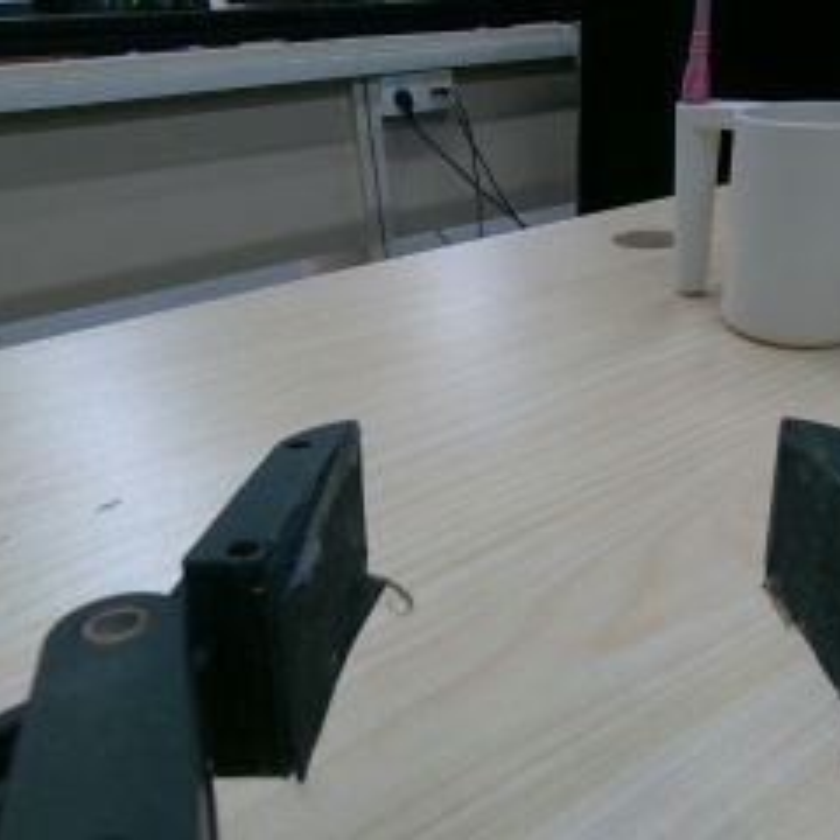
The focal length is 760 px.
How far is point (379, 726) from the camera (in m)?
0.17
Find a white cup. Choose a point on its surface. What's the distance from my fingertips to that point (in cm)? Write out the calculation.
Where the fingertips would meet: at (576, 470), depth: about 11.4 cm
White cup: at (824, 152), depth: about 30.0 cm
Forward = object depth - fingertip depth = 30.0 - 11.4 = 18.6 cm
Right of the fingertips: about 11.5 cm
Down from the fingertips: about -11.4 cm
Straight-line distance = sqrt(forward^2 + right^2 + down^2) = sqrt(18.6^2 + 11.5^2 + (-11.4)^2) = 24.7 cm
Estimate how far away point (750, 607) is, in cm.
20.2
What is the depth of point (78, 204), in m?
1.35
